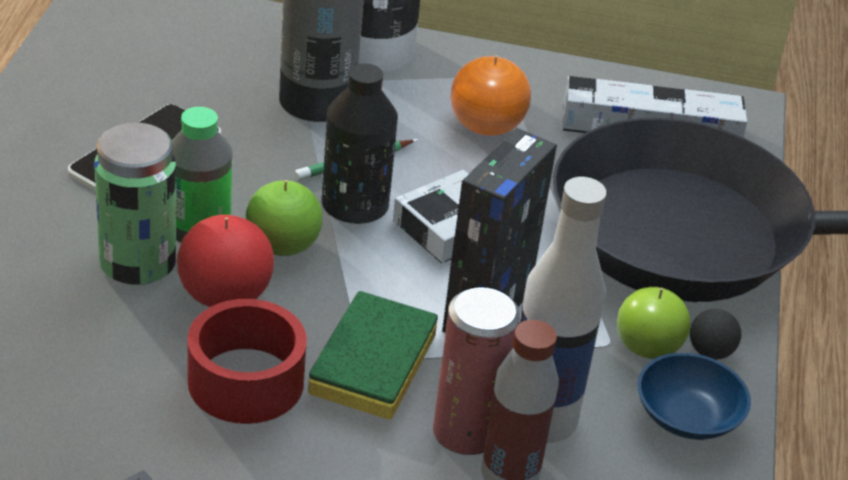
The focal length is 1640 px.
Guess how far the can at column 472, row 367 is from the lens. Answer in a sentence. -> The can at column 472, row 367 lies at roughly 1.22 metres from the camera.
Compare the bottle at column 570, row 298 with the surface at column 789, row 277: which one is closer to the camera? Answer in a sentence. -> Comparing how far the bottle at column 570, row 298 and the surface at column 789, row 277 are from the camera, the nearer is the bottle at column 570, row 298.
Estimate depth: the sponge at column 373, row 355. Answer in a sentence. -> In camera coordinates, the sponge at column 373, row 355 has a depth of 1.32 metres.
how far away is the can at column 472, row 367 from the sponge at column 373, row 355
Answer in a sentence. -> The Euclidean distance from the sponge at column 373, row 355 to the can at column 472, row 367 measures 0.13 metres.
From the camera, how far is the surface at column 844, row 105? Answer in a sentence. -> The surface at column 844, row 105 is at a depth of 3.08 metres.
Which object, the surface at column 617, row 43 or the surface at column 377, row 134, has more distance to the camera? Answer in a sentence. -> For the surface at column 617, row 43 versus the surface at column 377, row 134, the deeper object is the surface at column 617, row 43.
